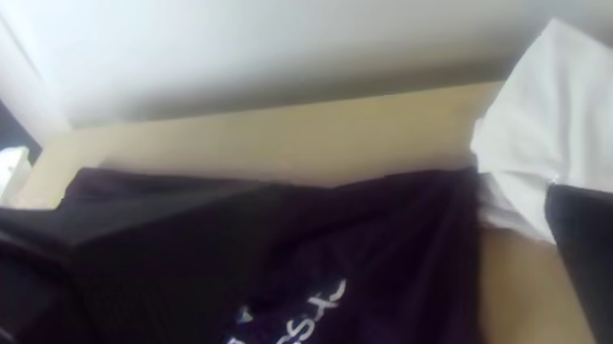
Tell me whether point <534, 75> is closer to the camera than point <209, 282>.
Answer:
no
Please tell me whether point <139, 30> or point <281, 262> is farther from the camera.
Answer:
point <139, 30>
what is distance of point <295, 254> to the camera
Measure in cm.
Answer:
38.6
